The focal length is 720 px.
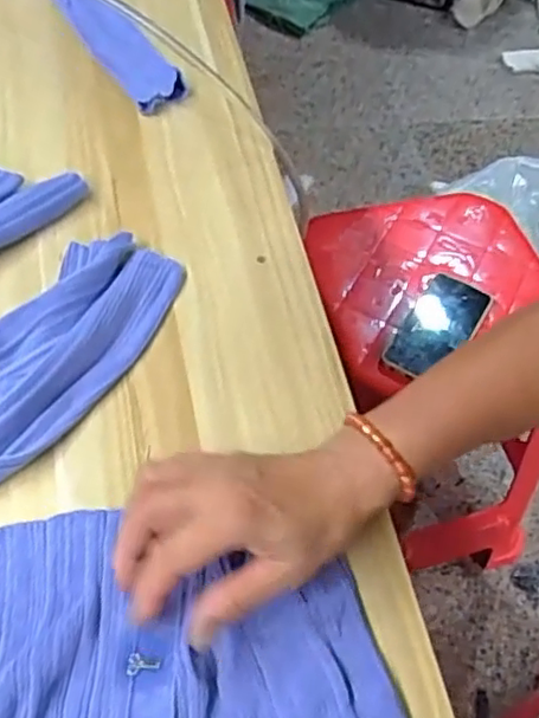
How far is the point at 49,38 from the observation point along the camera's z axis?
0.739 meters

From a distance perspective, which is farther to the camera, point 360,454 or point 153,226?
point 153,226

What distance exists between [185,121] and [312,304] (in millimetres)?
233

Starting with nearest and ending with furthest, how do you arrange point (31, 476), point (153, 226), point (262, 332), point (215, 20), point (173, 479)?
point (173, 479) < point (31, 476) < point (262, 332) < point (153, 226) < point (215, 20)

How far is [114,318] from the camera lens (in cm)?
51.3

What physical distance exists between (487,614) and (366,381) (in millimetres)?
570

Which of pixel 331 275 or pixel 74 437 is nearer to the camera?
pixel 74 437

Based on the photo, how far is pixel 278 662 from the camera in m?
0.382

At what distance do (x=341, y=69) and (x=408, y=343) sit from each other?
4.578 feet

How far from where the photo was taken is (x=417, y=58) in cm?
203.3

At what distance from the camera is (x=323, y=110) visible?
72.85 inches

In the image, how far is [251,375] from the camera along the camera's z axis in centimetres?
50.2

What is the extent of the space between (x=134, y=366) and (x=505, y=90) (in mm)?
1782

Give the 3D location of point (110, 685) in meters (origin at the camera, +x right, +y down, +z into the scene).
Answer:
(-0.083, 0.172, 0.370)

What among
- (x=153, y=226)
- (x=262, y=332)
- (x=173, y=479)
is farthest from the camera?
(x=153, y=226)

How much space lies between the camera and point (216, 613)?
36.5 cm

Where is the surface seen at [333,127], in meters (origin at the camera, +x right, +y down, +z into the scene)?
(0.161, -0.553, 1.808)

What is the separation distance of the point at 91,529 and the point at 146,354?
0.440 feet

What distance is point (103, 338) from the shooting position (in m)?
0.503

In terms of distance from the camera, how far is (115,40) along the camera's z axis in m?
0.714

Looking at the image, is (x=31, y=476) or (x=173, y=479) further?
(x=31, y=476)

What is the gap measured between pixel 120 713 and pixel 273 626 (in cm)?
9.1

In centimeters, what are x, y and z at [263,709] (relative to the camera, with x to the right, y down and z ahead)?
(-0.3, 18.7, 36.7)
